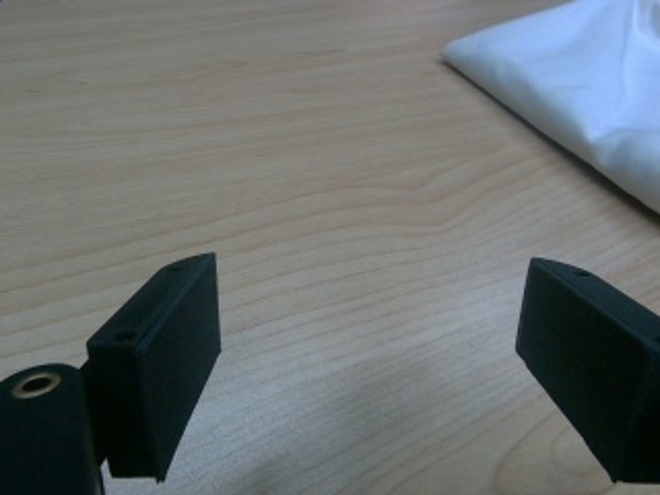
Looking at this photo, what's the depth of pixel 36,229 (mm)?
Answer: About 179 mm from the camera.
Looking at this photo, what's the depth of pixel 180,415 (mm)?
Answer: About 78 mm from the camera.
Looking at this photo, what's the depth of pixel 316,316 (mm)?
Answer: About 153 mm from the camera.
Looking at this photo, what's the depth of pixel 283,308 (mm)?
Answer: About 155 mm from the camera.
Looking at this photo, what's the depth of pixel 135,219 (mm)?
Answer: About 185 mm from the camera.
